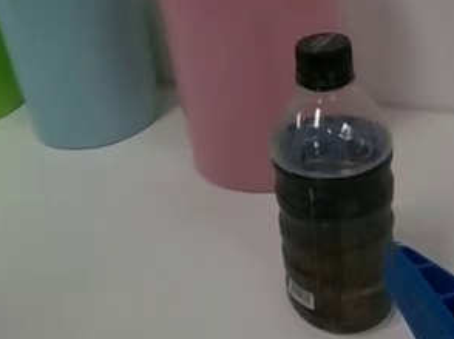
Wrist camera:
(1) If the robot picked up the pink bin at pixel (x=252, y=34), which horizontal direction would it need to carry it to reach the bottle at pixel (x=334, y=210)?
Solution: right
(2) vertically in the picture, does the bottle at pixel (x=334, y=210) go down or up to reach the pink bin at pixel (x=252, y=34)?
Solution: up
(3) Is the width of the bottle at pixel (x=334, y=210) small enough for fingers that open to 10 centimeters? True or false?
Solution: true
